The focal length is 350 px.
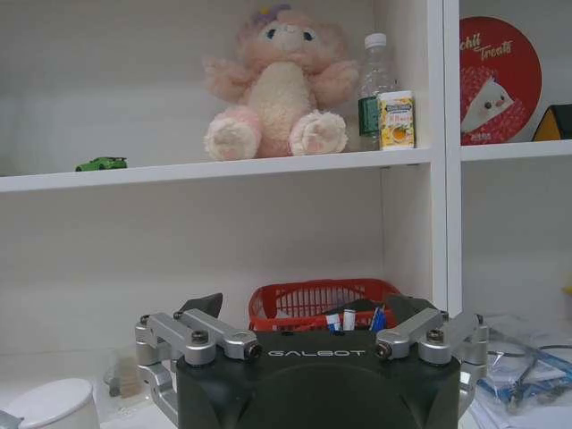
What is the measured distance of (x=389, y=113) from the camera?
1.547 feet

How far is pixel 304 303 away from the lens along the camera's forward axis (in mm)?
686

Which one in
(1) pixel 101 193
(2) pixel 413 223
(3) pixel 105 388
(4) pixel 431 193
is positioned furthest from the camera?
(1) pixel 101 193

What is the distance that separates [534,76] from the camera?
580mm

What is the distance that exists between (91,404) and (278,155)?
39.5 centimetres

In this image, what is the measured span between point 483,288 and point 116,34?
85.8cm

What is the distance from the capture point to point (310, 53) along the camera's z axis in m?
0.545

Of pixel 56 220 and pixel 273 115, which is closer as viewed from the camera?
pixel 273 115

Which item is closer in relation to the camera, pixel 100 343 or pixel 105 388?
pixel 105 388

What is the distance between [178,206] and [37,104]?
326mm

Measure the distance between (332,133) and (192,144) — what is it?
32.2 centimetres

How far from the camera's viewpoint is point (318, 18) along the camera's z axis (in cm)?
63.7

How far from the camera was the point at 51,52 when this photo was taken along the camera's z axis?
646 millimetres

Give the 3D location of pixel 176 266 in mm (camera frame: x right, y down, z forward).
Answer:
(-218, 94, 692)

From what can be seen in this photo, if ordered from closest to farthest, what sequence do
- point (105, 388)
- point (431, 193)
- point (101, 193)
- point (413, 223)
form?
point (431, 193), point (413, 223), point (105, 388), point (101, 193)

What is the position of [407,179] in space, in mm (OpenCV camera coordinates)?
(181, -60, 523)

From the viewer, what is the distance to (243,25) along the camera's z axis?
640 mm

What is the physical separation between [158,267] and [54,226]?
0.218m

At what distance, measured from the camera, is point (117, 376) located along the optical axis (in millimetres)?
572

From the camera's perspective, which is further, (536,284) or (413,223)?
(536,284)

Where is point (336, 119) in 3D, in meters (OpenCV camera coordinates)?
(0.063, -0.128, 0.449)

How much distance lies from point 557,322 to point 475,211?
284 mm

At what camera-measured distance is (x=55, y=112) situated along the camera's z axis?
0.660 meters
